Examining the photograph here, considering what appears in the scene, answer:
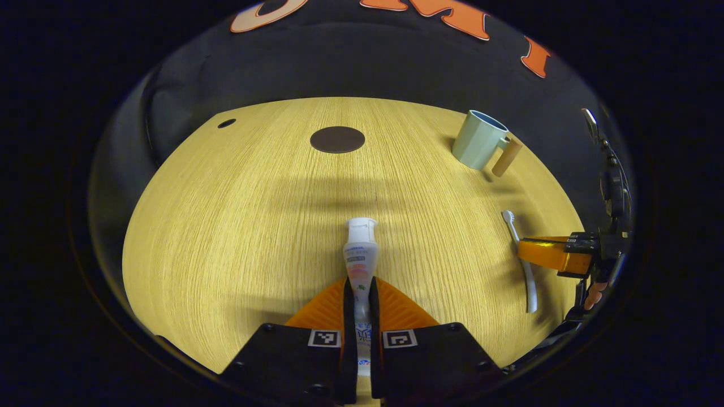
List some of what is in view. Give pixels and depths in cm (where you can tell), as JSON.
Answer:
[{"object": "white toothpaste tube", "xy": [360, 254]}, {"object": "round dark coaster", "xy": [337, 138]}, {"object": "cup", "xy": [478, 145]}, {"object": "toothbrush", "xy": [530, 289]}, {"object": "wooden desktop", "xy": [237, 215], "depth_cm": 17.2}]

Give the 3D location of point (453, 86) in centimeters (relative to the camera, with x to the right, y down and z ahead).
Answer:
(24.9, -37.1, 33.3)

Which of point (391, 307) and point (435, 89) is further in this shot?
point (435, 89)

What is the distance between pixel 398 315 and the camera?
0.078 meters

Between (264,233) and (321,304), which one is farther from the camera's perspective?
(264,233)

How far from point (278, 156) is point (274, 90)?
318mm

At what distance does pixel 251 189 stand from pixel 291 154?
8.3 cm

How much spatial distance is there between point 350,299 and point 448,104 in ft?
1.852

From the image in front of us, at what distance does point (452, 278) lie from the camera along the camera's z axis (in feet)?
0.488

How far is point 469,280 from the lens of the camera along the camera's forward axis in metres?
0.147

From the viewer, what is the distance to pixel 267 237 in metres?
0.161

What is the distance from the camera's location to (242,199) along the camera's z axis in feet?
0.606

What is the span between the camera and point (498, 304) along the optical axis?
0.128 meters

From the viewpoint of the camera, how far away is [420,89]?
36.9 cm

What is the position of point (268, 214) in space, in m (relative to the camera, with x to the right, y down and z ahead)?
(-0.099, 0.008, 0.177)

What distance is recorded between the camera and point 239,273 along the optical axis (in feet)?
0.443

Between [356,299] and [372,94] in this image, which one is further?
[372,94]
